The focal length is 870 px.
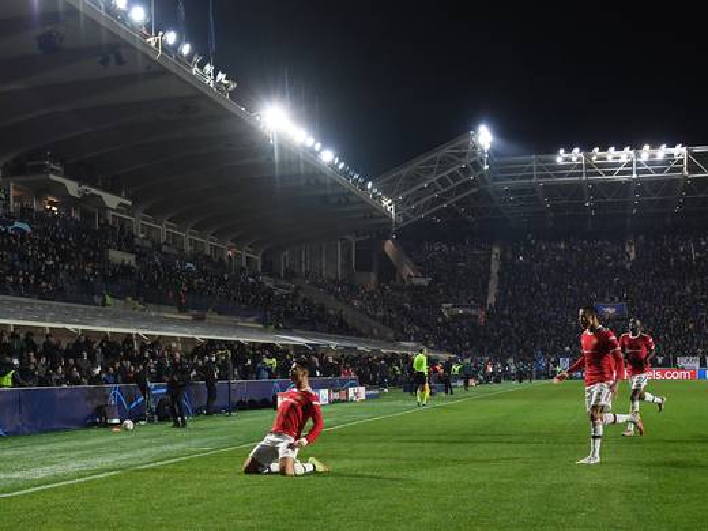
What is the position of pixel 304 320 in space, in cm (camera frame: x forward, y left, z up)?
(5441, 309, -344)

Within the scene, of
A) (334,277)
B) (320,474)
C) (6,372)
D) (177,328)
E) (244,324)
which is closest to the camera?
(320,474)

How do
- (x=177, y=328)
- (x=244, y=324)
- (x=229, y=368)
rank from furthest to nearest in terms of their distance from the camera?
1. (x=244, y=324)
2. (x=177, y=328)
3. (x=229, y=368)

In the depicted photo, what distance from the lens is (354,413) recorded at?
88.1 feet

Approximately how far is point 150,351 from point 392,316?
4367cm

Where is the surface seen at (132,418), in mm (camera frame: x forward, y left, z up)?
(23590, 5956, -4125)

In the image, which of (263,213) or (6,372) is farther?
(263,213)

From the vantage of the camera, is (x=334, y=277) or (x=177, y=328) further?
(x=334, y=277)

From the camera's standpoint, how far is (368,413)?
87.9 feet

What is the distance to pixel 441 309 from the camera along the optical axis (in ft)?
254

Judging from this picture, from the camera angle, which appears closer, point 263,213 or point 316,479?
point 316,479

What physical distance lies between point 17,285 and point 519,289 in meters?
55.0

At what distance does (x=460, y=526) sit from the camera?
7.49 meters

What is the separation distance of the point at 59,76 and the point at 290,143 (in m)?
14.2

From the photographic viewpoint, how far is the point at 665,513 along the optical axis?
795 centimetres

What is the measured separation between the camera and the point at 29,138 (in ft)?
120

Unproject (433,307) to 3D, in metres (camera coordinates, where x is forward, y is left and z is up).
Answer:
(77.51, -7.09, -3.70)

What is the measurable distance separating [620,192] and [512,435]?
5800 centimetres

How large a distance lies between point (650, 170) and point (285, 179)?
28.5 metres

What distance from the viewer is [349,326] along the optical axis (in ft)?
210

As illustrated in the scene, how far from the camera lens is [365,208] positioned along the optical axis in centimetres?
5853

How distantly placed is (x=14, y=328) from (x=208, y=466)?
17535mm

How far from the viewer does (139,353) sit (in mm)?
27291
